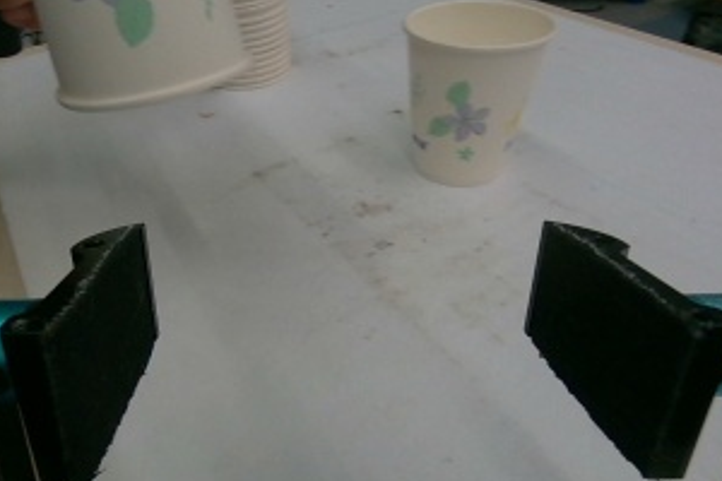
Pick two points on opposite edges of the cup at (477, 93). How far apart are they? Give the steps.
Real span ≈ 5.8 cm
Opposite edges: (410, 93), (528, 93)
Span in pixels = 528 - 410 = 118 px
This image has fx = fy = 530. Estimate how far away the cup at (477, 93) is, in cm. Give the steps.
Distance from the camera = focal length * real span / span in pixels = 530 * 5.8 / 118 = 26.1 cm
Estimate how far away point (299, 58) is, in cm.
44.3
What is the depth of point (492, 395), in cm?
19.8
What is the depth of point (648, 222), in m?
0.265
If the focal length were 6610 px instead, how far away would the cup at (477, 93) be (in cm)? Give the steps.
Distance from the camera = focal length * real span / span in pixels = 6610 * 5.8 / 118 = 324.9 cm
